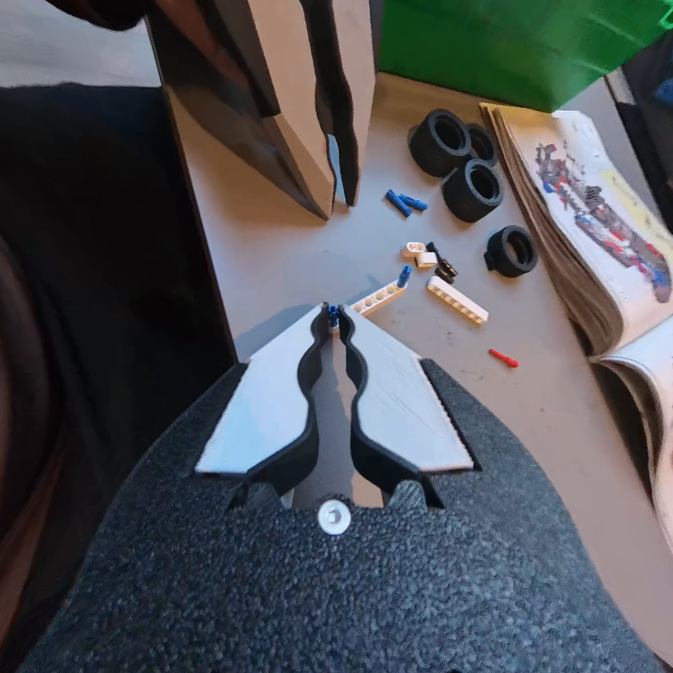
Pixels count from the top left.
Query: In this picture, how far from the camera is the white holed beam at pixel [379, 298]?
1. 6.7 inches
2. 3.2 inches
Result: 1.
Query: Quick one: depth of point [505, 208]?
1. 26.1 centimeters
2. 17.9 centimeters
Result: 1.
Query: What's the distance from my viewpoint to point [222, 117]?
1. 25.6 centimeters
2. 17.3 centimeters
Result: 2.
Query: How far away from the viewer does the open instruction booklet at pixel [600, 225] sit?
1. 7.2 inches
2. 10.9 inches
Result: 2.
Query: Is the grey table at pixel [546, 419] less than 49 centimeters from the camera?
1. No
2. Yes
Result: 2.
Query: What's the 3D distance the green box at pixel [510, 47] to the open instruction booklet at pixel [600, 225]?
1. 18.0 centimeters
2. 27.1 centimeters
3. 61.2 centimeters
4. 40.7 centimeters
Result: 1.
